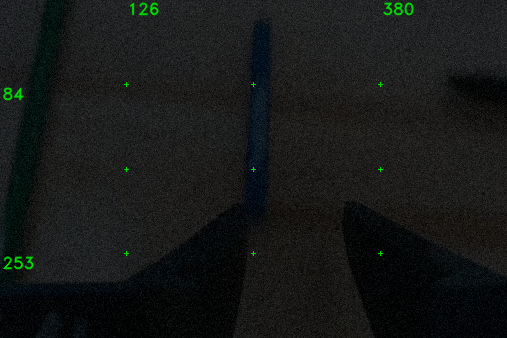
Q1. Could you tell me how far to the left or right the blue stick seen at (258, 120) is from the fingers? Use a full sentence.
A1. Relative to the jaws, the side-to-side position of the blue stick seen at (258, 120) is 1.5 centimetres left.

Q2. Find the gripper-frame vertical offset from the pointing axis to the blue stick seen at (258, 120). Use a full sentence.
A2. Aligning the fingers with the blue stick seen at (258, 120), as seen in the wrist camera, takes a vertical move of 2.6 centimetres up.

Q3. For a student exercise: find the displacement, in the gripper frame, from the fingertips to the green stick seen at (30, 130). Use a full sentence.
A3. The end effector reaches the green stick seen at (30, 130) with its fingertips after moving 10.8 centimetres left, 2.1 centimetres up and 3.0 centimetres forward.

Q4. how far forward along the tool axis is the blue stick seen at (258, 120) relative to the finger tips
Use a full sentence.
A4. Along the gripper's pointing direction, the blue stick seen at (258, 120) lies ahead of the fingertips by 2.8 centimetres.

